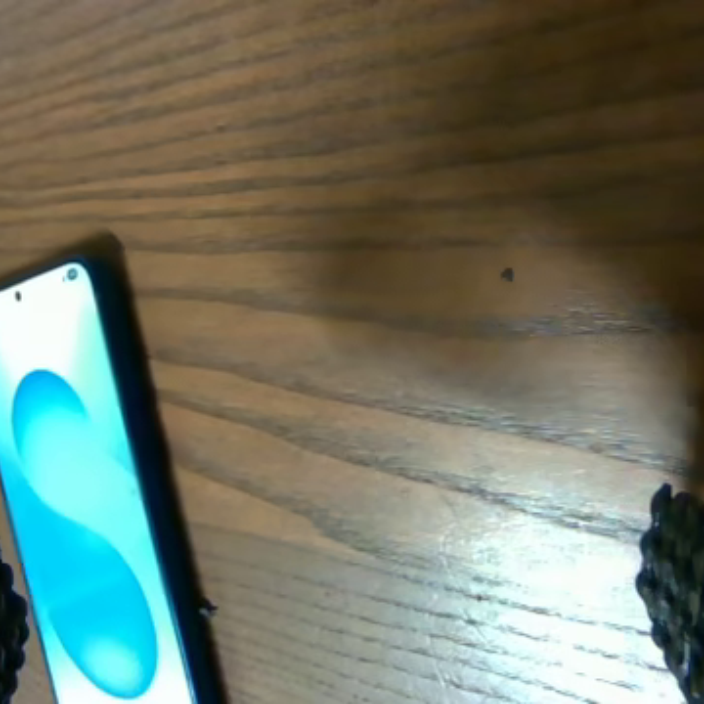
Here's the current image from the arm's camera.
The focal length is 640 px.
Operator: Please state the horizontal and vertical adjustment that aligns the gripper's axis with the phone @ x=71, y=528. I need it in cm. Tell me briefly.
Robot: Move 7.0 centimeters left and 5.4 centimeters down.
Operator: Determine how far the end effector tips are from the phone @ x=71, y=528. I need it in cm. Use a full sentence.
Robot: The straight-line distance between the gripper tips and the phone @ x=71, y=528 is 11.6 centimeters.
